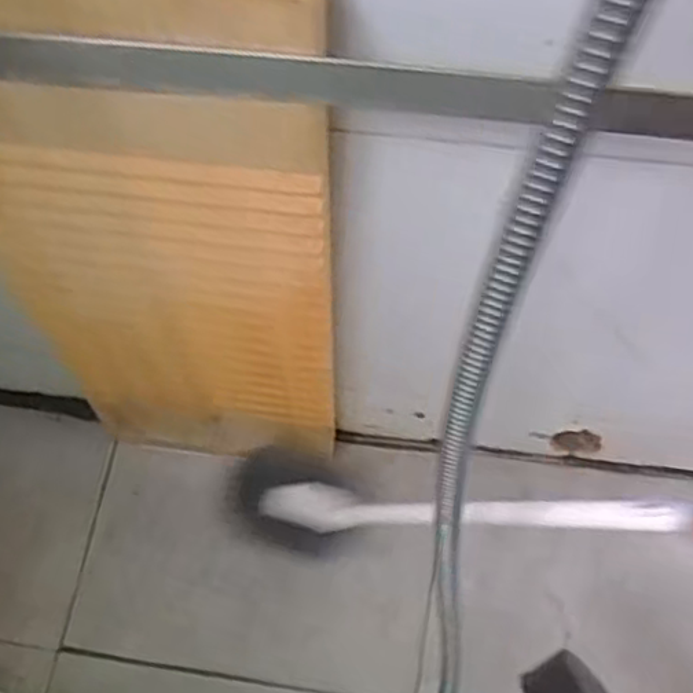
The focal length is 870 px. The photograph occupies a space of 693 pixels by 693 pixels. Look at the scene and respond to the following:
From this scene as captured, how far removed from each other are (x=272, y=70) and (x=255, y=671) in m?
0.509

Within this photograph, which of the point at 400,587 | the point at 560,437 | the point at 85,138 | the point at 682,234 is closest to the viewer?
the point at 85,138

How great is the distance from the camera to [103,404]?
0.720m

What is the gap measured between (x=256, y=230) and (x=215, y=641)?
0.396 metres

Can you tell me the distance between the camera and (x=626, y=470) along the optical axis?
2.493 ft

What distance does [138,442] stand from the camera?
77.0cm

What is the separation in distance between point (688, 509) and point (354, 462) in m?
0.350

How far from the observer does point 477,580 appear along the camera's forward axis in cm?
73.4

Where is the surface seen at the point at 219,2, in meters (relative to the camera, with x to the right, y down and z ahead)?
(-0.048, -0.128, 0.340)

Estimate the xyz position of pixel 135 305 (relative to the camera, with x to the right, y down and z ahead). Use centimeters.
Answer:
(-13.5, -2.5, 55.6)

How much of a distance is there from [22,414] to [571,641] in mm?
527

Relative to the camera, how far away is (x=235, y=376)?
634 millimetres

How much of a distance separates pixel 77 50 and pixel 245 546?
17.79 inches

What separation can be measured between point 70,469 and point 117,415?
78 millimetres

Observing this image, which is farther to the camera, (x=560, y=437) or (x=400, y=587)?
(x=560, y=437)

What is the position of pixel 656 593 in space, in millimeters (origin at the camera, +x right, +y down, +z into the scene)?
(263, 209, 718)

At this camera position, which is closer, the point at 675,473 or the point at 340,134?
the point at 340,134

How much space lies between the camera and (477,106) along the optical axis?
36.4 cm

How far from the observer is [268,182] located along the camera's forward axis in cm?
43.5

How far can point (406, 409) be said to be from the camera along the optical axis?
72.2cm

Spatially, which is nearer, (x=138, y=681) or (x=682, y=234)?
(x=682, y=234)

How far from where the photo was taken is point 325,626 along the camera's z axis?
0.702m

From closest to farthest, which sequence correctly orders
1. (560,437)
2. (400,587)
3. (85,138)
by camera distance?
(85,138)
(400,587)
(560,437)
